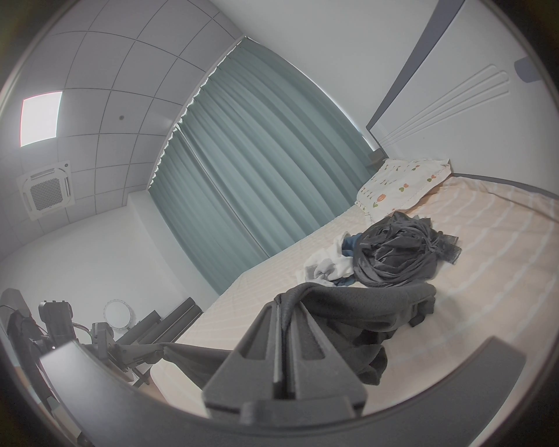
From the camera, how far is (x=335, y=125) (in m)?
1.299

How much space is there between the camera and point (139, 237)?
214.4 cm

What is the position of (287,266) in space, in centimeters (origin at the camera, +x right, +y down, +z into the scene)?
(5.7, 29.4, 101.9)

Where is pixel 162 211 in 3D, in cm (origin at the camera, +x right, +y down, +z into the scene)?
(-236.8, -25.3, 259.5)

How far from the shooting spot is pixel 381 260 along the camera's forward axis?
1.018 ft

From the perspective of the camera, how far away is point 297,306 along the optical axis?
7.8 cm

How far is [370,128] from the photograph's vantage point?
2.919 feet

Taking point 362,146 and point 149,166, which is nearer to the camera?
point 362,146

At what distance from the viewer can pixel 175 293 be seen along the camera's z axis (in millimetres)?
2187

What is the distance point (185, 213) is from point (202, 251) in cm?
73.7

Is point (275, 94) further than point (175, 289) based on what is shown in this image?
No

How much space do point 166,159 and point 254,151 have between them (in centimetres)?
180.1

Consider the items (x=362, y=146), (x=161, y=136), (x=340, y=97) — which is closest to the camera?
(x=340, y=97)

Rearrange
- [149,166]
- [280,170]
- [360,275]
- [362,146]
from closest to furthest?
[360,275]
[362,146]
[280,170]
[149,166]

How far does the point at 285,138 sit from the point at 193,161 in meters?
1.428

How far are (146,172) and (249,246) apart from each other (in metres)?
2.534

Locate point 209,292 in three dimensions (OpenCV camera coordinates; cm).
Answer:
(-134.9, 132.8, 261.8)

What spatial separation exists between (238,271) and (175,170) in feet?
6.491

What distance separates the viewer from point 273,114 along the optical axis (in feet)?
4.740

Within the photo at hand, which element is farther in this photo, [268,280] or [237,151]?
[237,151]

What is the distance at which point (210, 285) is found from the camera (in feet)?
8.898

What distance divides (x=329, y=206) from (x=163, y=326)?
115.78 inches

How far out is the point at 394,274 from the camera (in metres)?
0.278
